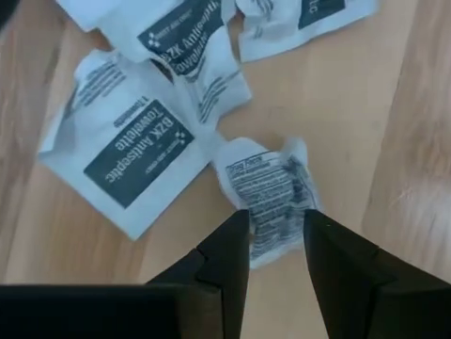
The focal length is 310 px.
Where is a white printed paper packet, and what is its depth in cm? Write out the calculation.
Pixel: (120, 147)
Edges: (74, 92), (184, 187)
Size in pixels = sqrt((184 - 74)^2 + (187 - 92)^2) = 145 px
Actual size: about 4.9 cm
Distance from the camera = focal length * actual size / size in pixels = 310 * 4.9 / 145 = 10.5 cm
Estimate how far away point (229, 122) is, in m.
0.118
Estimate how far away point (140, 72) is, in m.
0.104
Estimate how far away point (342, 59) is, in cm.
12.7
